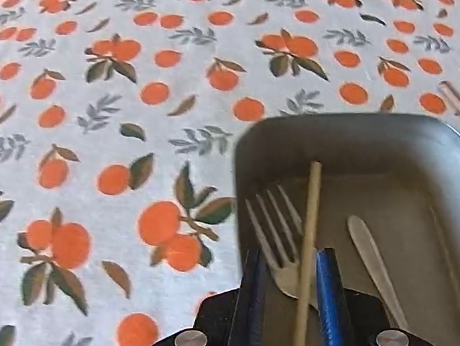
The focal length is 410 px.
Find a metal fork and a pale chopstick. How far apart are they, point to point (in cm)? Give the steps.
Metal fork: pixel (279, 248), depth: about 20.6 cm
Pale chopstick: pixel (313, 215), depth: about 21.8 cm
Offset in the image plane: about 2.3 cm
Depth offset = 21.8 - 20.6 = 1.2 cm
Total distance = sqrt(offset in the image plane^2 + depth offset^2) = sqrt(2.3^2 + 1.2^2) = 2.6 cm
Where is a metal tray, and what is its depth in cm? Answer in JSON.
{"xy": [402, 173], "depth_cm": 24.5}
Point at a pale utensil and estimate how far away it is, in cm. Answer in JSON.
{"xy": [358, 230], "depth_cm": 22.4}
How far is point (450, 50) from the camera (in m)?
0.345
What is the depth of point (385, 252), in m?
0.219
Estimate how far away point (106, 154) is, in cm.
24.0
